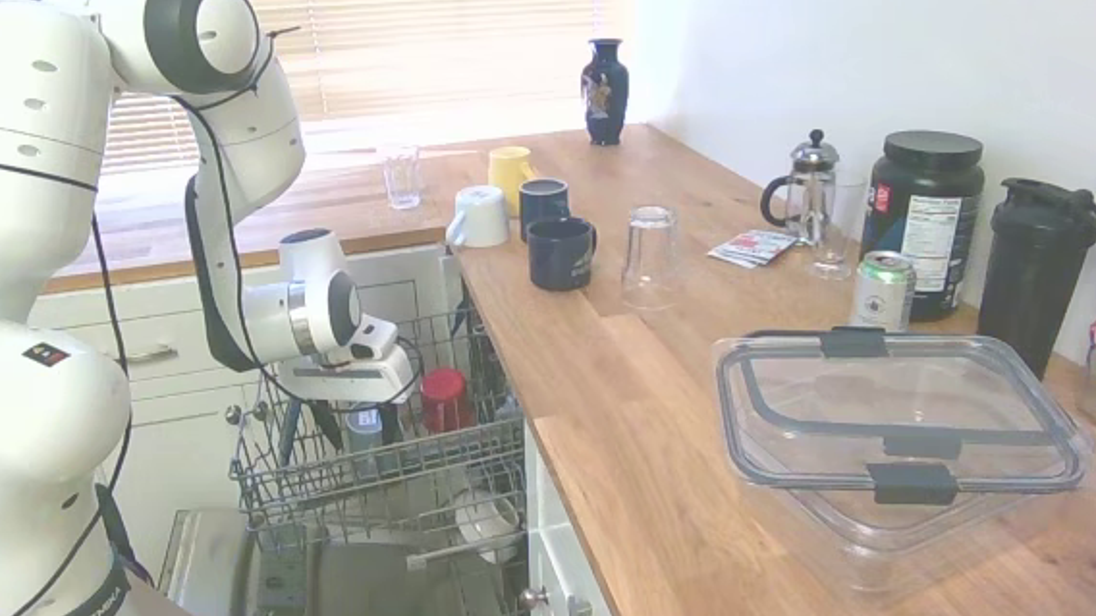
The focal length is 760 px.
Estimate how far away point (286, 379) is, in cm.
108.8
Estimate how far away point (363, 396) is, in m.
1.062
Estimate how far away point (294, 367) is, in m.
1.078
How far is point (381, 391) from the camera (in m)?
1.049
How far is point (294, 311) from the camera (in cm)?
89.5
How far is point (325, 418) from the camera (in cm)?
111.0
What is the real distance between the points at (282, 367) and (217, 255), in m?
0.261
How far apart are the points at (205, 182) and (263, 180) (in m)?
0.062
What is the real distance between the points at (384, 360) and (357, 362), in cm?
3.9
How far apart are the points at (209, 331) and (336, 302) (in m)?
0.154
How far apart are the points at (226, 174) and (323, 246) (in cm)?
20.0
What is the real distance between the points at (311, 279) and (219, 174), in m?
0.188
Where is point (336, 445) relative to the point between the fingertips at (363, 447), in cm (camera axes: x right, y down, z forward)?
-4.1, -0.3, 0.1
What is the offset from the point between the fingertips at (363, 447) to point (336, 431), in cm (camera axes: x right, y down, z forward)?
-4.1, -2.3, 0.2
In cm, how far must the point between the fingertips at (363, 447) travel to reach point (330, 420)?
6.5
